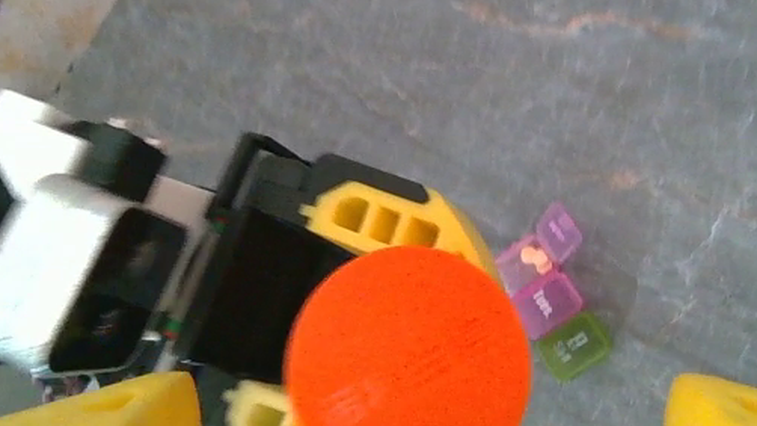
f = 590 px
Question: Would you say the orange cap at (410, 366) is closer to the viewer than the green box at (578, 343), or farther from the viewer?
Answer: Closer

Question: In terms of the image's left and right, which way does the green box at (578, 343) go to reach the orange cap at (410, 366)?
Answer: Left

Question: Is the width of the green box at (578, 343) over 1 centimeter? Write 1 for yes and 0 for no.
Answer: 1

